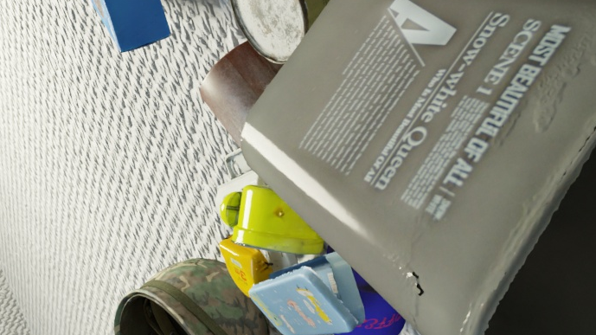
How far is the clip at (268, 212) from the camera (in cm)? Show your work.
Edge pixels: (226, 155), (317, 256)
Physical size ≈ 14.3 cm
Apparent size = sqrt((317 - 226)^2 + (256 - 155)^2) = 136 px
Focal length ≈ 790 px
Depth = focal length * physical size / apparent size = 790 * 14.3 / 136 = 83.1 cm
